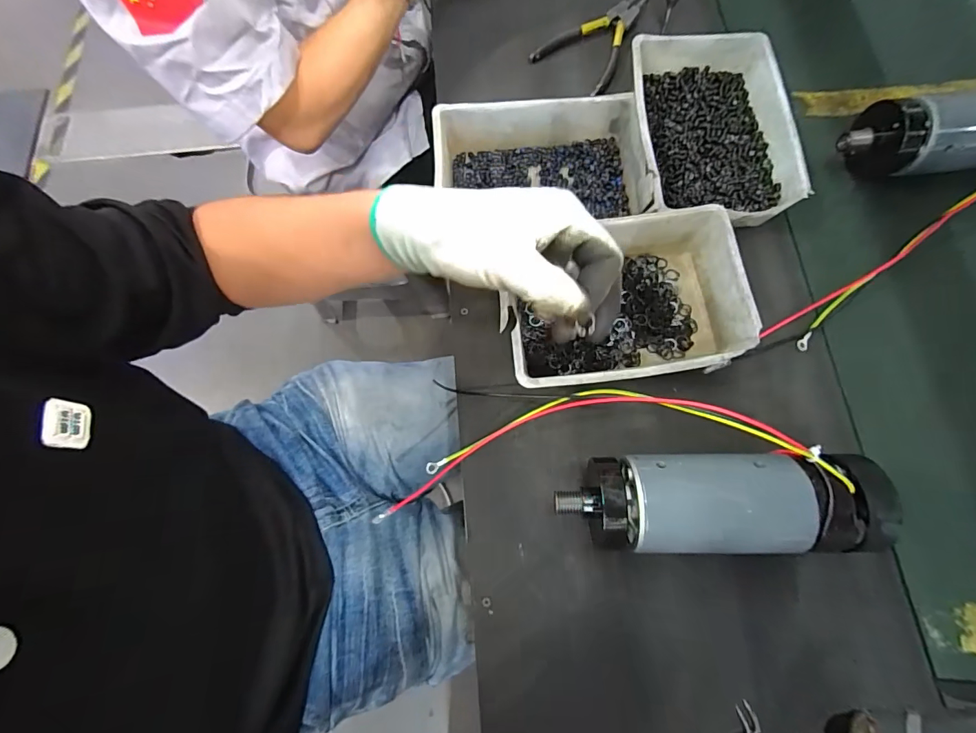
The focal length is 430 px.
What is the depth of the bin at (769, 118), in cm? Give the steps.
Endpoints: (735, 33), (735, 226)
Real span ≈ 19.4 cm
Span in pixels = 226 − 33 = 193 px
Distance = focal length × real span / span in pixels = 430 × 19.4 / 193 = 43.2 cm
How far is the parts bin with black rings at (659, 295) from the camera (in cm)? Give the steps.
Endpoints: (510, 334), (755, 299)
Real span ≈ 22.2 cm
Span in pixels = √((755 − 510)² + (334 − 299)²) = 247 px
Distance = focal length × real span / span in pixels = 430 × 22.2 / 247 = 38.6 cm
